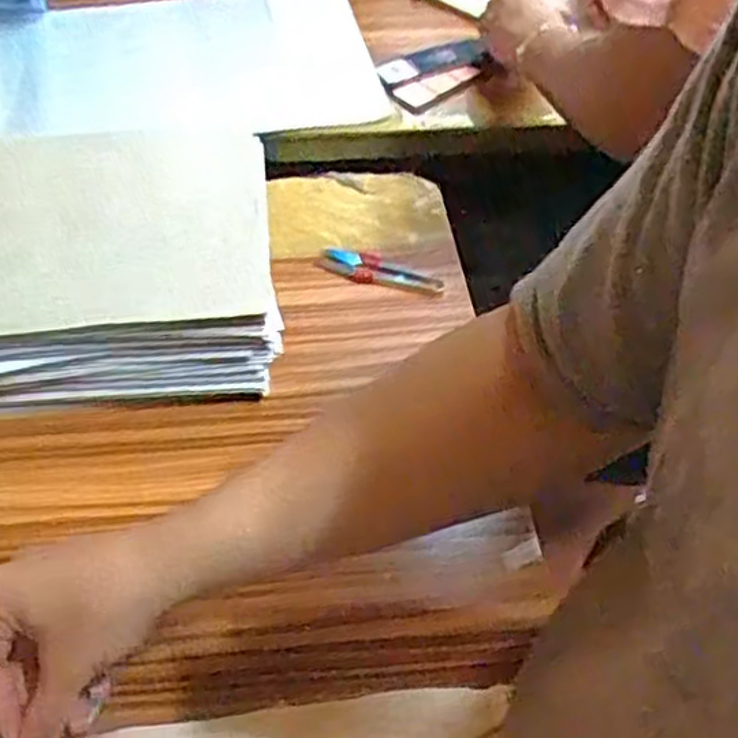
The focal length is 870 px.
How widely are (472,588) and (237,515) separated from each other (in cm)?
18.7

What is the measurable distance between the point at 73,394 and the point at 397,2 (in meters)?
0.62

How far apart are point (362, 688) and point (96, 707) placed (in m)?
0.15

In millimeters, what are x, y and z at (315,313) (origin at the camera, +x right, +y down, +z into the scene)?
(-43, -42, 680)

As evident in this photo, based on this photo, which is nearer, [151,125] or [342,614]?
[342,614]

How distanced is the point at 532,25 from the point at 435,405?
0.52 metres

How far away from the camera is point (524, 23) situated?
83.5 centimetres

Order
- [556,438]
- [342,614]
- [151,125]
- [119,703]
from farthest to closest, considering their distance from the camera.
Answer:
[151,125] > [342,614] > [119,703] > [556,438]

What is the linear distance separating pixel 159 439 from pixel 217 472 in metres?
0.05

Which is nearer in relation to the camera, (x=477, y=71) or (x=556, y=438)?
(x=556, y=438)

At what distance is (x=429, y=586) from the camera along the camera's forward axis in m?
0.55

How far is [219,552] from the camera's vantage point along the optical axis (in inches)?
16.91

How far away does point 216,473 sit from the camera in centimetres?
58.1

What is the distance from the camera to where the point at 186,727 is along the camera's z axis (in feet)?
1.47

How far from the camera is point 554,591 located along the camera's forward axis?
1.797 ft

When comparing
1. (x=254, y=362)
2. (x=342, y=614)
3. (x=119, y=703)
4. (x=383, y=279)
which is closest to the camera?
(x=119, y=703)

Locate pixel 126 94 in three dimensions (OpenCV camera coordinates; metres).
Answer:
(-0.259, -0.289, 0.921)

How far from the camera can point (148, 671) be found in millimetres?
491

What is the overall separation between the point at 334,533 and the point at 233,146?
0.39 metres

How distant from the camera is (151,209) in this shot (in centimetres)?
60.3

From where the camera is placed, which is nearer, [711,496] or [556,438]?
[711,496]

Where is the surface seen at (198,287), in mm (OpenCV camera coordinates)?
(-114, -53, 572)

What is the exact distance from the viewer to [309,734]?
1.486 feet
